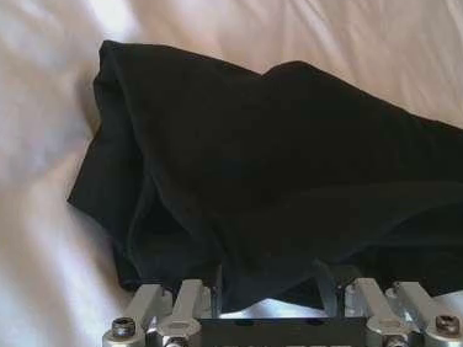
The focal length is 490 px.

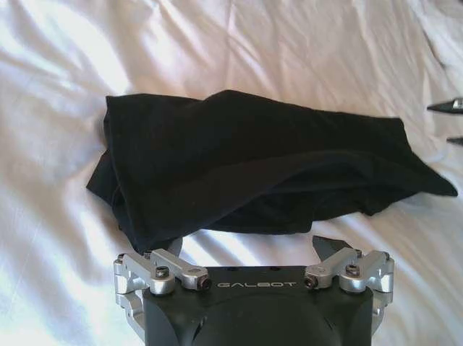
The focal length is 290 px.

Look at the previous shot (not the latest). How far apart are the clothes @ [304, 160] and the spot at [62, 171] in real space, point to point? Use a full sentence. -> A straight line from the clothes @ [304, 160] to the spot at [62, 171] would be 148 mm long.
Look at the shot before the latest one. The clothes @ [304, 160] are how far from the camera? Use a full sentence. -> Looking through the camera, the clothes @ [304, 160] are about 310 mm away.
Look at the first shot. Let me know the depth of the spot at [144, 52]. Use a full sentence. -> Relative to the camera, the spot at [144, 52] sits at a depth of 271 mm.
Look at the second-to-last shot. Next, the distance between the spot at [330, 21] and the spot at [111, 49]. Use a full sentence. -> Measured in 3D, the distance from the spot at [330, 21] to the spot at [111, 49] is 269 mm.
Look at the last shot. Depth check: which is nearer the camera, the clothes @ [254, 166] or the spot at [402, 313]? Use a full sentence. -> Comparing how far the clothes @ [254, 166] and the spot at [402, 313] are from the camera, the nearer is the clothes @ [254, 166].
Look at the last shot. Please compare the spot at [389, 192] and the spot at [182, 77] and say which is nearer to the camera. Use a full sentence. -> Comparing the spot at [389, 192] with the spot at [182, 77], the nearer to the camera is the spot at [182, 77].
